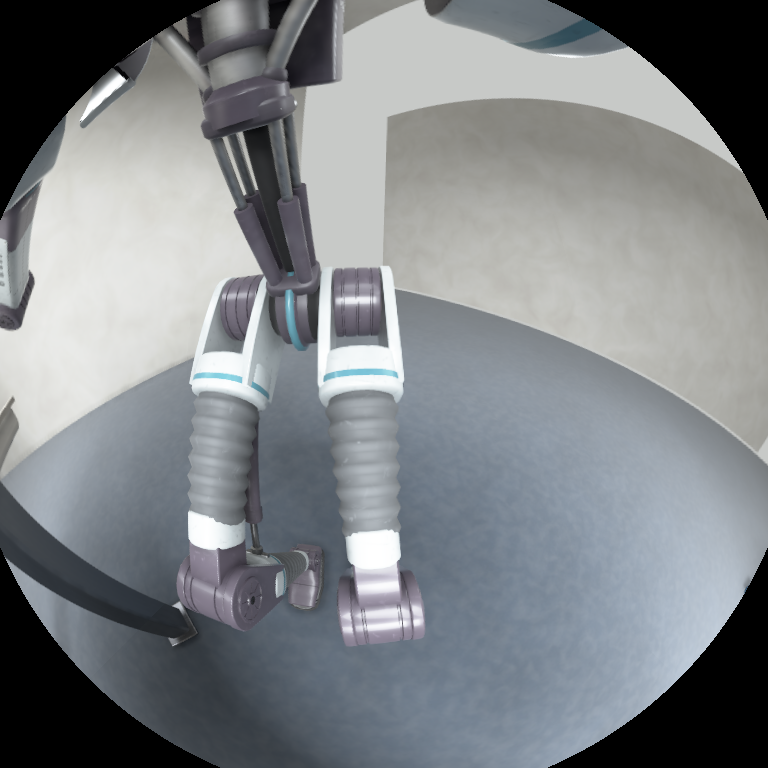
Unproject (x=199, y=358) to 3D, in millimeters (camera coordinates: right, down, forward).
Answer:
(-247, -34, 273)

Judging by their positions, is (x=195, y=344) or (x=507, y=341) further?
(x=507, y=341)

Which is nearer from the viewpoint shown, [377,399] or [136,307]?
[377,399]

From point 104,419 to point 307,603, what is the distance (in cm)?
190.7

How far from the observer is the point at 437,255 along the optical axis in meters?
3.108

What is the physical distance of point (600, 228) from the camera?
1.581m

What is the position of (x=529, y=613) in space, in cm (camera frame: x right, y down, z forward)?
(44.2, 69.7, 44.0)

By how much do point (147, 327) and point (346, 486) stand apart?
2.164m

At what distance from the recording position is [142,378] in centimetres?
138.8

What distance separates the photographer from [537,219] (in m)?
2.033

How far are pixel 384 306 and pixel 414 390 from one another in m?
1.133

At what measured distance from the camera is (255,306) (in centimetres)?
29.6

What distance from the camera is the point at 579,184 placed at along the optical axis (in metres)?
1.480

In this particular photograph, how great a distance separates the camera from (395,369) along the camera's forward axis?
0.945 ft

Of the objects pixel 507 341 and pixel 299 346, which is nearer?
pixel 299 346

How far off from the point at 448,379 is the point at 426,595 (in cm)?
121.3

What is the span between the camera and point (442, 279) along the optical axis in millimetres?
3230

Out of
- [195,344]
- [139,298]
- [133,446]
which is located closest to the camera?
[133,446]

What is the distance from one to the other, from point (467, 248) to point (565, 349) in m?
1.736

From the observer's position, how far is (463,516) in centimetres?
77.6

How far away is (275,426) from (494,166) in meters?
3.461

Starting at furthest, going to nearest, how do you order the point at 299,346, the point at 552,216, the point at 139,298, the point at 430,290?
the point at 430,290 → the point at 552,216 → the point at 139,298 → the point at 299,346

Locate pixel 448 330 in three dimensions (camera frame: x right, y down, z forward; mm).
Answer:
(600, -498, 2252)
